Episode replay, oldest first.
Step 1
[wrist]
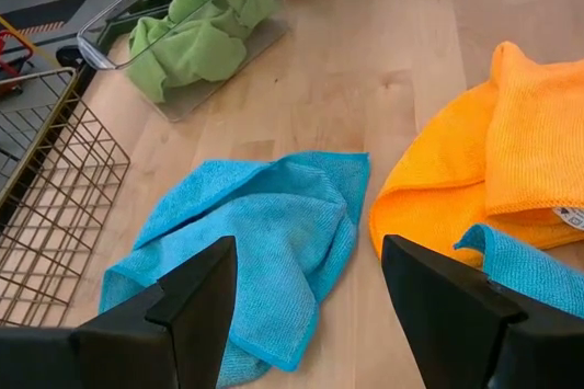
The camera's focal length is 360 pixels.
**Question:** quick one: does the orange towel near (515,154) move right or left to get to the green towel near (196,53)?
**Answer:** left

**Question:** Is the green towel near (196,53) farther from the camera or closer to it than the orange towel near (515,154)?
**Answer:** farther

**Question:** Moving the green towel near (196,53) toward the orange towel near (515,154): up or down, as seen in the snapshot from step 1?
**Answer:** down

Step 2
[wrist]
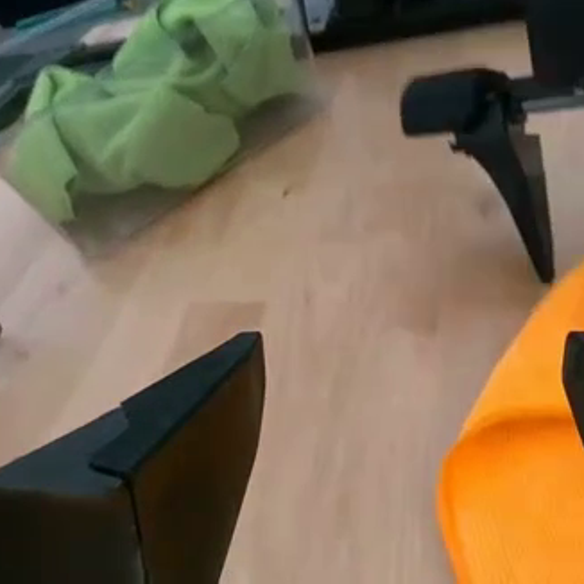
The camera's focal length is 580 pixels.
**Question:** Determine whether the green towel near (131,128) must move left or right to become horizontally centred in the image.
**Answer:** right

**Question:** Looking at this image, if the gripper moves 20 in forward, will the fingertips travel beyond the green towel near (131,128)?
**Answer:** yes

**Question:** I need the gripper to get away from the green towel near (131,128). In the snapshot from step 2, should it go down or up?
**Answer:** down

